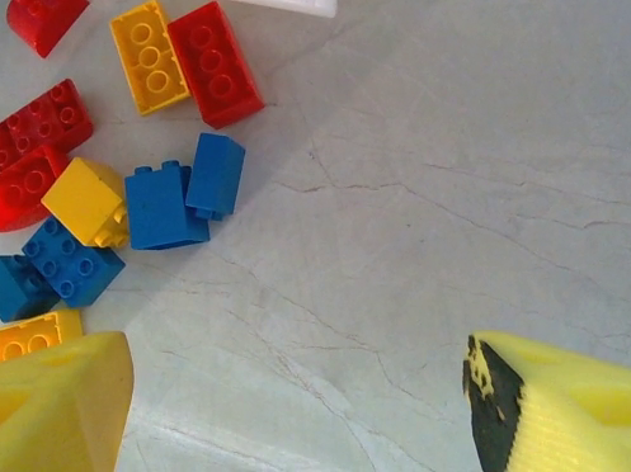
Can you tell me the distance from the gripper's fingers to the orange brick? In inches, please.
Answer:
9.3 in.
